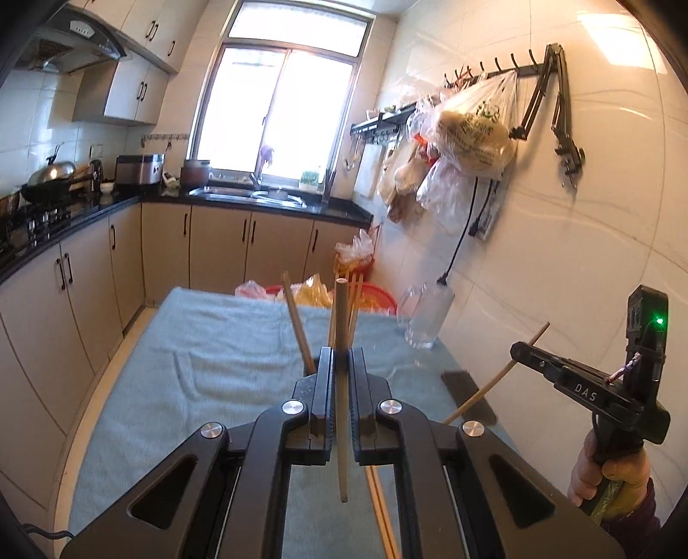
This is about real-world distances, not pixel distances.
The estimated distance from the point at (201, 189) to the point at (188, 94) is 2.8 ft.
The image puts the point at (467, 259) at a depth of 2.5 ft.
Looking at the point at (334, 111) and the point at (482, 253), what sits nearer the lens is the point at (482, 253).
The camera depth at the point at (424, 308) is 2.0 ft.
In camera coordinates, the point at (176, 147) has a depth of 5.0 ft.
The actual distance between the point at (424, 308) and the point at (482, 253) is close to 0.9 ft.
